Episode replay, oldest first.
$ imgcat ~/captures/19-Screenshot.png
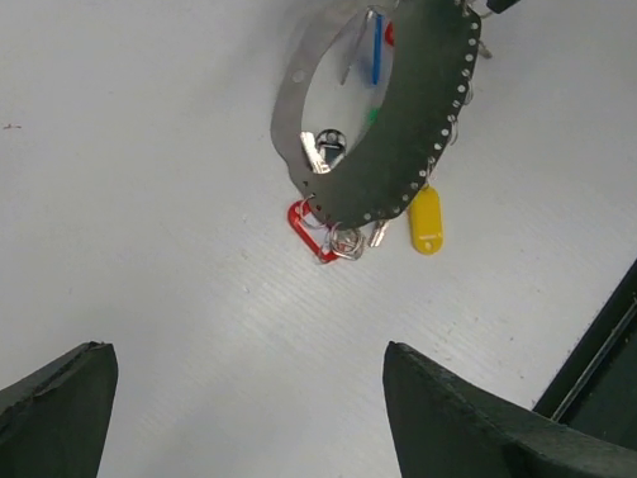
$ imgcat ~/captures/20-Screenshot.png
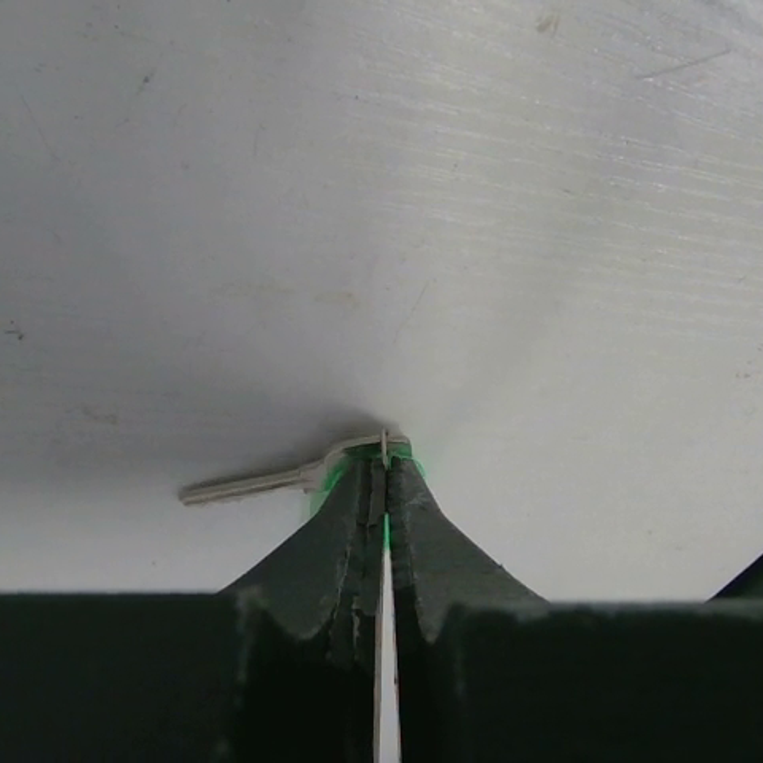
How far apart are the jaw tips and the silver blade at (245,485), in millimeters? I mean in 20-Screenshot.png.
~32 millimeters
